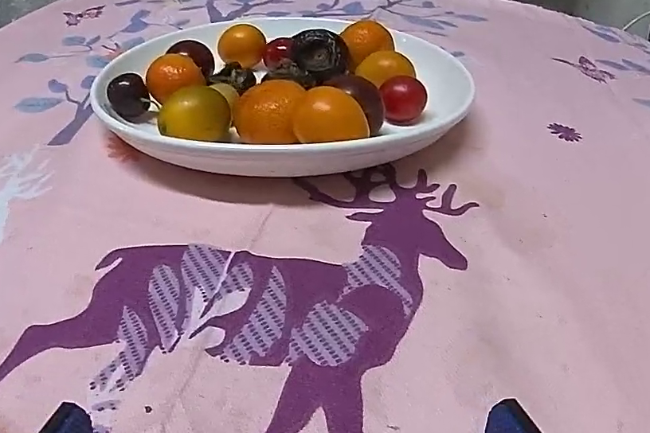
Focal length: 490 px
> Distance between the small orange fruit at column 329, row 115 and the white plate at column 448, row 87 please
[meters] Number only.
0.134
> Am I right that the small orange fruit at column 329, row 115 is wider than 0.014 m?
yes
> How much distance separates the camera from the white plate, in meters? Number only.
0.309
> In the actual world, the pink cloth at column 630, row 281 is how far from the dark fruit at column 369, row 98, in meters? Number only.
0.166
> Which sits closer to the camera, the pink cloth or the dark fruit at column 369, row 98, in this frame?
pink cloth
